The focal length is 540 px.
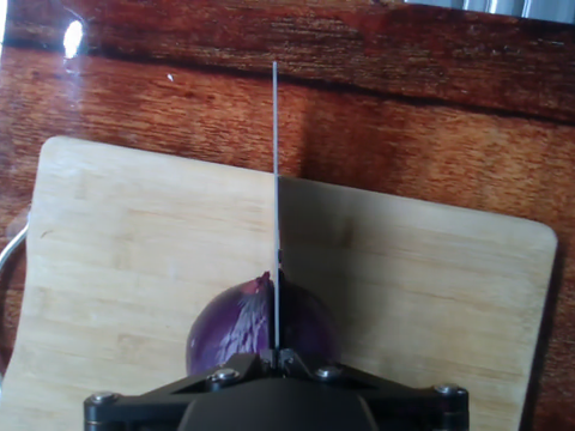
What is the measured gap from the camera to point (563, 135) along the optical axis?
358 mm

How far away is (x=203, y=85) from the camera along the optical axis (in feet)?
1.19

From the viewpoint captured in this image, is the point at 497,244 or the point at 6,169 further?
the point at 6,169

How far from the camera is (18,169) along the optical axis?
367 millimetres

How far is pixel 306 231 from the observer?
34.7 cm

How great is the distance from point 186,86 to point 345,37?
11.1 centimetres

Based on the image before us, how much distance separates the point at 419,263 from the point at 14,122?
28.5 centimetres

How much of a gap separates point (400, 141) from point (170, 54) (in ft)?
0.54

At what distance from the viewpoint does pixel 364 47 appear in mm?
360

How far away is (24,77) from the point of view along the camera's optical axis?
0.36 m

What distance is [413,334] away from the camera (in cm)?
34.7

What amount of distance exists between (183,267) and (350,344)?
0.387 feet

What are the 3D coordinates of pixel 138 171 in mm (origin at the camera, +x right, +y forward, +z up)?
(-96, 348, 28)

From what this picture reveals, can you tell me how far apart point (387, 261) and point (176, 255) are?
0.14 meters

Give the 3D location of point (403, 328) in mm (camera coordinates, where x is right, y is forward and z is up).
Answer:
(74, 347, -72)

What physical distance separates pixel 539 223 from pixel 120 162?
0.27m

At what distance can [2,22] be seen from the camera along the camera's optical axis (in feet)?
1.20

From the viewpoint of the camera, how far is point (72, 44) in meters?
0.36

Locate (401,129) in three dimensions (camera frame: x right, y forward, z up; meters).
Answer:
(0.076, 0.360, 0.057)
